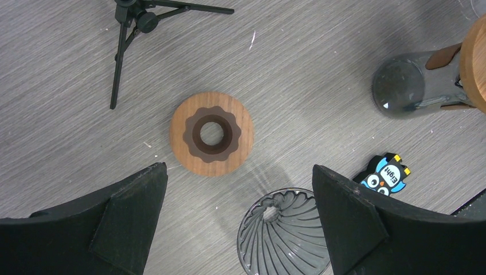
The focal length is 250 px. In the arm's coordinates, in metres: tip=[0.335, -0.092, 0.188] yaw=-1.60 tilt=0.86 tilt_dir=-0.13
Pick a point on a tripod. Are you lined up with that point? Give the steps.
Tripod: pixel (149, 19)
Going straight down, the gripper lands at: (225, 152)
Offset right in the image ~ -0.077 m
Offset up in the image ~ 0.133 m
Image right, in the arm's axes = (cos(yaw), sin(yaw)) = (cos(-1.60), sin(-1.60)) = (-0.029, -1.000)
Image up, in the arm's axes = (-sin(yaw), cos(yaw)) = (1.000, -0.029)
Move = offset right * image right + offset up * image up = -0.077 * (-0.029, -1.000) + 0.133 * (1.000, -0.029) = (0.135, 0.073) m
Goal = tip + move = (0.335, -0.092) + (0.135, 0.073) = (0.470, -0.019) m
Length of the move = sqrt(0.135**2 + 0.073**2) = 0.153 m
Lined up (within 0.02 m)? 0.153 >= 0.02, so no
